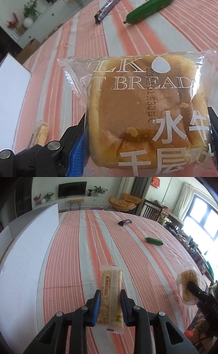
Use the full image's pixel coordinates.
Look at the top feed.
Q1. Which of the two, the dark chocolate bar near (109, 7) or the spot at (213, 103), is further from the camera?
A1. the dark chocolate bar near (109, 7)

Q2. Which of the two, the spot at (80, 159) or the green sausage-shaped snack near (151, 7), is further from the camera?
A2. the green sausage-shaped snack near (151, 7)

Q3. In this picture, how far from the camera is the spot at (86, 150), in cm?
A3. 9.8 centimetres

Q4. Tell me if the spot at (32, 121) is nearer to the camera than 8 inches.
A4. no

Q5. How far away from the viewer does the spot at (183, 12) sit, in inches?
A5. 9.2 inches

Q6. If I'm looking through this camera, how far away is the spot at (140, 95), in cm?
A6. 10.0 centimetres

